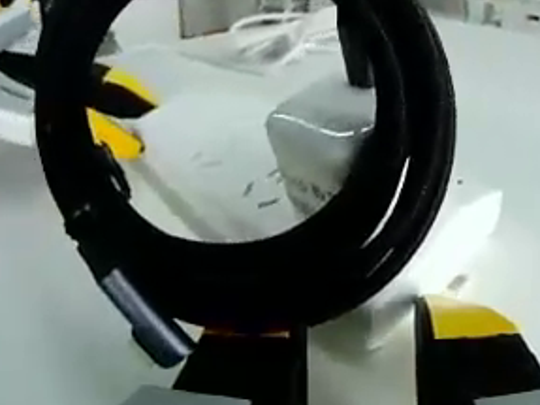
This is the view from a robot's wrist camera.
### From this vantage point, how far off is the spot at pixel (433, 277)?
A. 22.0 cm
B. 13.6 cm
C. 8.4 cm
B. 13.6 cm

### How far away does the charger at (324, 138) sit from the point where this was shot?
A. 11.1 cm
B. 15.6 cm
A. 11.1 cm

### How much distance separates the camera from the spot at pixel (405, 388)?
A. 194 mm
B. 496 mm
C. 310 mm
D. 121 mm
D. 121 mm

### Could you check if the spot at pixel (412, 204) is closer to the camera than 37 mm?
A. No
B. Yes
A. No

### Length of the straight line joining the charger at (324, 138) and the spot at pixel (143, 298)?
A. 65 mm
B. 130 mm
A. 65 mm

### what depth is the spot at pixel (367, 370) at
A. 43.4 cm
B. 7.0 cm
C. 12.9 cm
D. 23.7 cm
C. 12.9 cm

